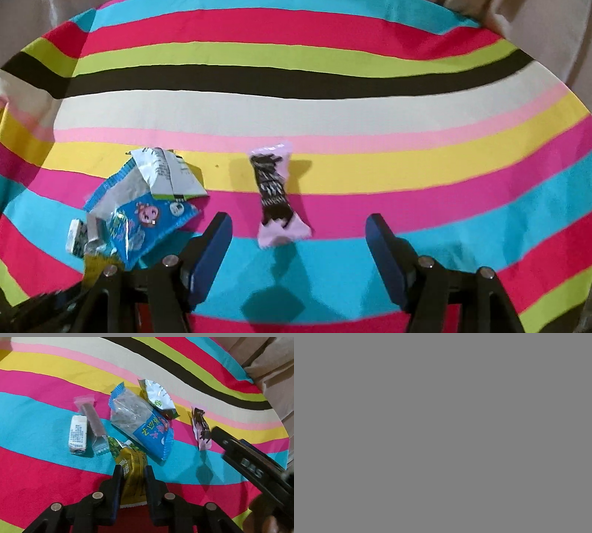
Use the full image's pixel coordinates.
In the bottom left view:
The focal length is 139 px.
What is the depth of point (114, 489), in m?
0.08
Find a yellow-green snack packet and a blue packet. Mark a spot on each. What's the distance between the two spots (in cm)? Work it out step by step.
Yellow-green snack packet: at (131, 458), depth ~ 11.0 cm
Blue packet: at (146, 428), depth ~ 13.8 cm
Difference in the image plane ~ 2.8 cm
Depth difference = 13.8 - 11.0 = 2.8 cm
Straight-line distance = sqrt(difference in the image plane**2 + depth difference**2) = sqrt(2.8**2 + 2.8**2) = 4.0 cm
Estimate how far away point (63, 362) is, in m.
0.17
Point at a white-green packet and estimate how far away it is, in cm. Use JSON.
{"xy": [157, 397], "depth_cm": 17.0}
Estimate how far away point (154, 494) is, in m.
0.08
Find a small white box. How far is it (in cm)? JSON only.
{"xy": [77, 434], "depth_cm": 11.3}
